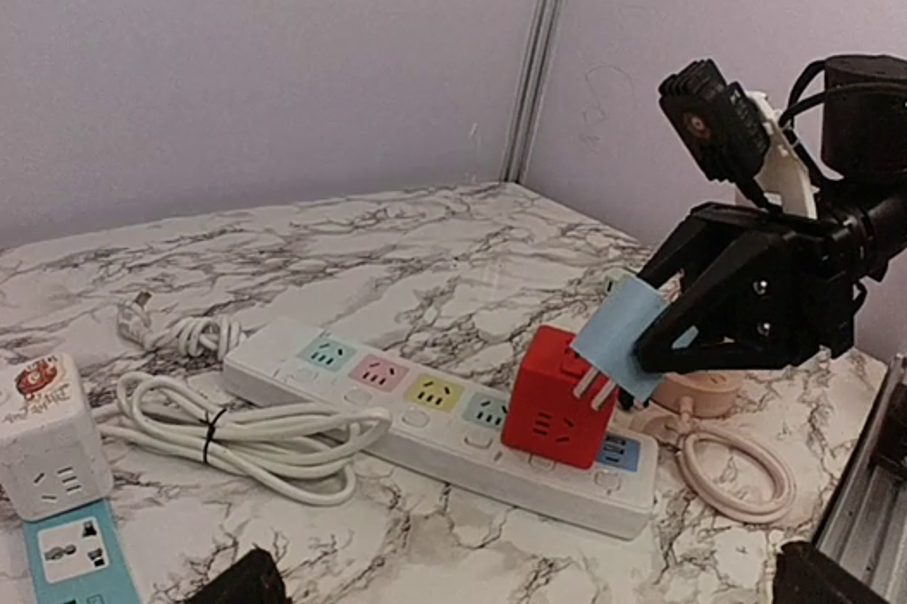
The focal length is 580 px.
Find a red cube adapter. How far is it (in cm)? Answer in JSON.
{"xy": [553, 424], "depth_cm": 33.4}
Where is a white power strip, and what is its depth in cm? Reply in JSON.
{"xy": [446, 429], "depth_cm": 35.3}
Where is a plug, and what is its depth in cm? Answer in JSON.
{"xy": [37, 427], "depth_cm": 18.8}
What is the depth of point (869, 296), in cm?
70.3
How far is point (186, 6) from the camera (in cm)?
54.1
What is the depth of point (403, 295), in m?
0.565
